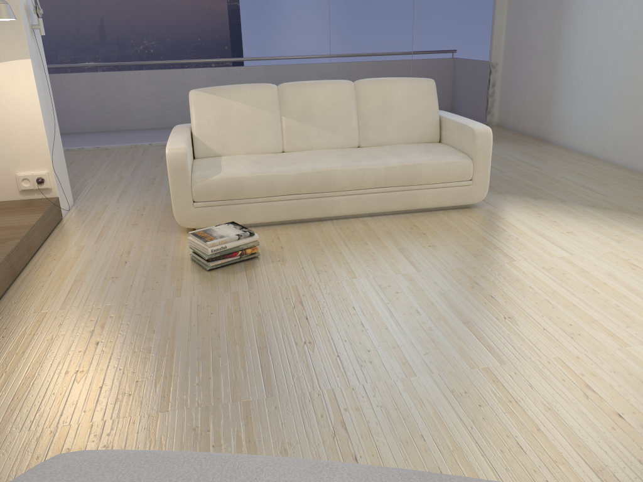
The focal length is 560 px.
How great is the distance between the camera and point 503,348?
224 centimetres

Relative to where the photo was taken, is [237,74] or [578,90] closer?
[578,90]

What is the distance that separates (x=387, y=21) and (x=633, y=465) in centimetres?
578

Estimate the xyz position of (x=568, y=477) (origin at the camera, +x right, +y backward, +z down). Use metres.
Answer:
(0.71, -1.59, 0.68)

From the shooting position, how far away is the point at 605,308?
253 centimetres

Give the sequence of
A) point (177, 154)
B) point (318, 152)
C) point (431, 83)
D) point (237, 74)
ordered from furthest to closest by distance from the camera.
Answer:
1. point (237, 74)
2. point (431, 83)
3. point (318, 152)
4. point (177, 154)

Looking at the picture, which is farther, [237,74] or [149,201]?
[237,74]

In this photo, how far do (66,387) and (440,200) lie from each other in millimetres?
2650

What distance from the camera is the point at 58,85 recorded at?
7019mm

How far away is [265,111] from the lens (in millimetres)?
4024

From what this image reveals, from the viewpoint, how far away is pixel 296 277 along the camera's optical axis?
9.63 ft

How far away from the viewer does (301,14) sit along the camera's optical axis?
6246 mm

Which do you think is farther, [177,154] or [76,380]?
[177,154]

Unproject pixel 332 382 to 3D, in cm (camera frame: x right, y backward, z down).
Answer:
(4, -205, 52)

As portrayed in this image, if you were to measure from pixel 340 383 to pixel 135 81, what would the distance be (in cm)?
625

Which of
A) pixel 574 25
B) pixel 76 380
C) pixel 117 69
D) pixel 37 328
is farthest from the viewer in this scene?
pixel 117 69

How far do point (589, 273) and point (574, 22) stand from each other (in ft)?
11.8

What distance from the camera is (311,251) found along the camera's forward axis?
10.7 ft

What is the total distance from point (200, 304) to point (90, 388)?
71 centimetres

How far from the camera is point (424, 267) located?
3003 millimetres

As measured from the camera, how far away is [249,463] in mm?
535

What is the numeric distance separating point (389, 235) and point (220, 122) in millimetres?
1482

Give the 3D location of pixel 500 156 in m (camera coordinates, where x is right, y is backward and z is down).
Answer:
(1.75, -5.45, -0.83)
